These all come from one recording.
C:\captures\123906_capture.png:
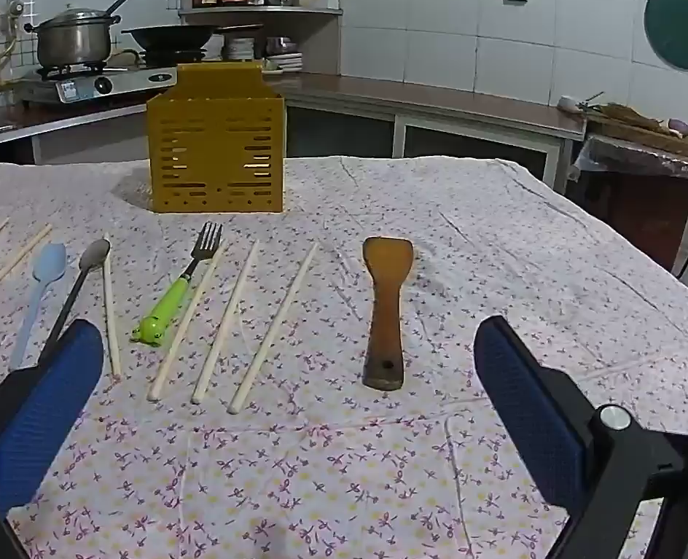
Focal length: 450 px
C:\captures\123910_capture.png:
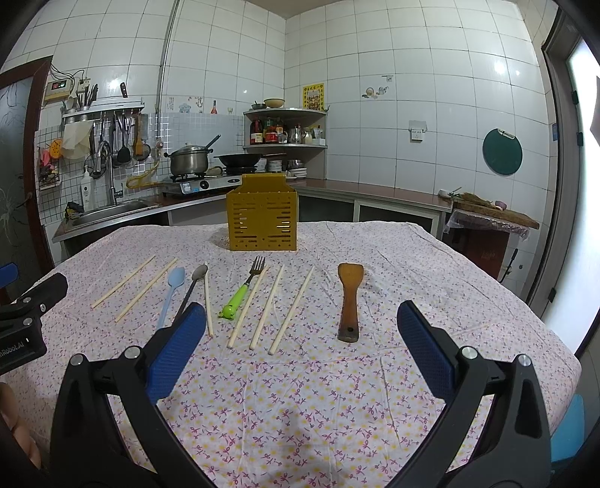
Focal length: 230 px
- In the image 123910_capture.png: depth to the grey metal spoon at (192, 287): 34.6cm.
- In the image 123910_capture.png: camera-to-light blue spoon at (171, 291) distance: 33.4cm.
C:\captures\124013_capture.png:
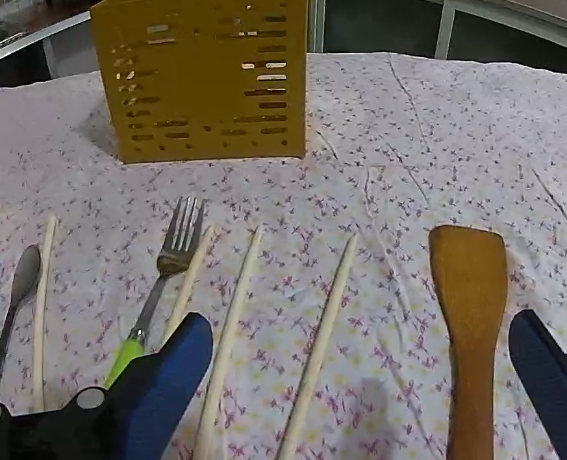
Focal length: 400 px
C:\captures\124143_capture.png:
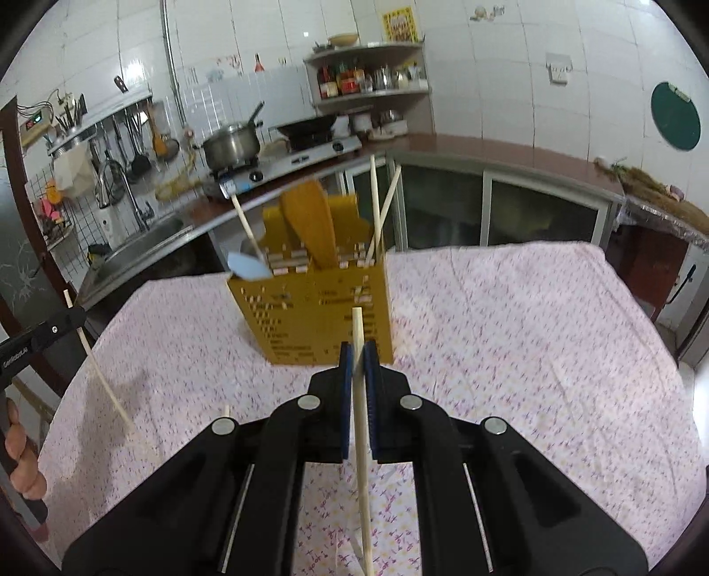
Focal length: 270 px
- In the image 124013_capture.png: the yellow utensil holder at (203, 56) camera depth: 24.9cm.
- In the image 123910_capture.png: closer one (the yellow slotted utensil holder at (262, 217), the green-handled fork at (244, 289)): The green-handled fork.
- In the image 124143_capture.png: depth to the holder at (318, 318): 26.3cm.
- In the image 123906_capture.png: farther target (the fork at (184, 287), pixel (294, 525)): The fork at (184, 287).
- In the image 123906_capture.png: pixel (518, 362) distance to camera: 9.2cm.
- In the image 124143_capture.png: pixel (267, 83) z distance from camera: 121.3cm.
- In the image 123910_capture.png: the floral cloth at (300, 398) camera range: 17.7cm.
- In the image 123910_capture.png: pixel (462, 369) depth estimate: 5.4cm.
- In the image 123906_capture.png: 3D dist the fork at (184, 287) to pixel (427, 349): 19.2cm.
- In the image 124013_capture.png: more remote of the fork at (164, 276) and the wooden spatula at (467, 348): The fork.
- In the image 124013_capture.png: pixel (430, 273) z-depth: 21.6cm.
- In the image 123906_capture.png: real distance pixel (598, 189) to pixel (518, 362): 146.5cm.
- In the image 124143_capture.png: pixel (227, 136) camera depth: 89.1cm.
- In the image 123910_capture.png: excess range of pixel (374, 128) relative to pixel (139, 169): 44.0cm.
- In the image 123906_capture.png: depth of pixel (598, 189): 128.6cm.
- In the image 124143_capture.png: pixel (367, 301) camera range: 24.6cm.
